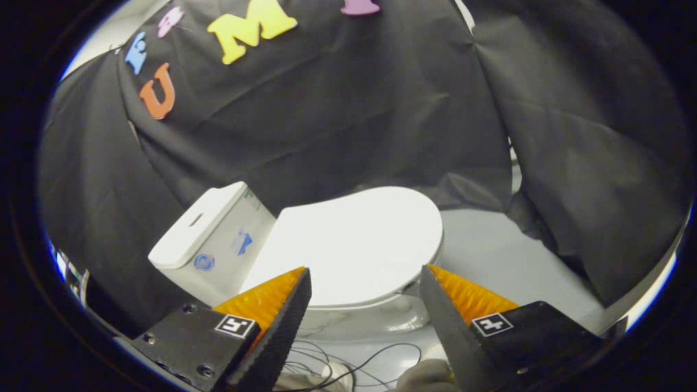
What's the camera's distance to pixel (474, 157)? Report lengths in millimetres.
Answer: 862 millimetres
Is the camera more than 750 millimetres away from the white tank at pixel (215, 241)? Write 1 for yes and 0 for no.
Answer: 0
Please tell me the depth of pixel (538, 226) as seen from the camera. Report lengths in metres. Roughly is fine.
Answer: 0.64 metres
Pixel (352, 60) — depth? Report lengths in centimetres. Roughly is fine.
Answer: 75 centimetres
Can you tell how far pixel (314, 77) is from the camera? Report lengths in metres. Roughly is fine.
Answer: 0.81 metres
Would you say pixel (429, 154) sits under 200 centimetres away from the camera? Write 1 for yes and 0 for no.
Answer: 1
